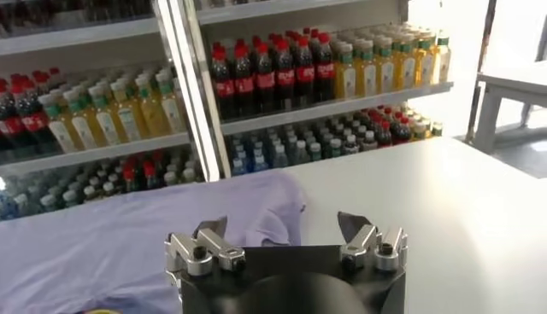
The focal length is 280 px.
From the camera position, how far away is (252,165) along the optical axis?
1.10 meters

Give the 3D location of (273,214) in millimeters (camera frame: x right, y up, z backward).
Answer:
(-5, -72, -379)

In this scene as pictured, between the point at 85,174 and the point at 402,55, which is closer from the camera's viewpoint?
the point at 402,55

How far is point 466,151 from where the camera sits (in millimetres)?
468

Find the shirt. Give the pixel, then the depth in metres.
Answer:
(128, 243), 0.367 metres

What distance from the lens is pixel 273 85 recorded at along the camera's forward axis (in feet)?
3.21

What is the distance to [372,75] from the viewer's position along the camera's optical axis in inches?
39.56

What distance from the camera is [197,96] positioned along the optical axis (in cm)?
84.9

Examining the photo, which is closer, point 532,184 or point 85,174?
point 532,184

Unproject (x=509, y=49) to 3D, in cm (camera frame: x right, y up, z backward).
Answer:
(141.9, 67.9, -171.2)

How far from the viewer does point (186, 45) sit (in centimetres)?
78.0

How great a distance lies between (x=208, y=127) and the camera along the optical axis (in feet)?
2.91

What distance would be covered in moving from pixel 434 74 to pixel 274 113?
2.018ft

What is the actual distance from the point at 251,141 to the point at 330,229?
89.7 cm

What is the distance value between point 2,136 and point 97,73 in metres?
0.39

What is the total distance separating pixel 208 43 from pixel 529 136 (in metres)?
2.36

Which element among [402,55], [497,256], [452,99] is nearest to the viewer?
[497,256]

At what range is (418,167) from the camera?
442mm
